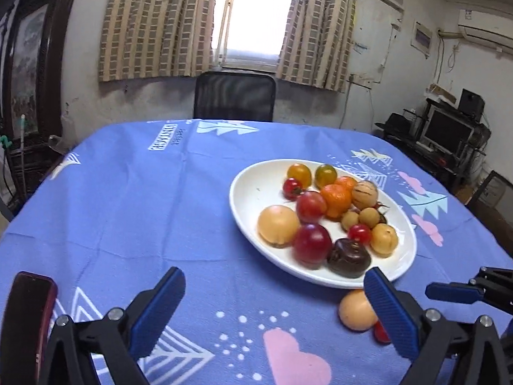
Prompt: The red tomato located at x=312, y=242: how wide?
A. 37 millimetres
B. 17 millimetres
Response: A.

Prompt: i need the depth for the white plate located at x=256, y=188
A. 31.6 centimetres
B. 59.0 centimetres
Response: A.

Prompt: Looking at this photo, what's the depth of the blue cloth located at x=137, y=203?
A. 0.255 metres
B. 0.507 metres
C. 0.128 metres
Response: A.

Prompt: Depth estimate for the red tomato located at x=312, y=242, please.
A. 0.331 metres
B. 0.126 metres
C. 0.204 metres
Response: C.

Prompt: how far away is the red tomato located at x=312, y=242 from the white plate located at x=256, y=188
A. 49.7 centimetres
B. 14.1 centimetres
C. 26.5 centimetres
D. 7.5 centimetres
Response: B.

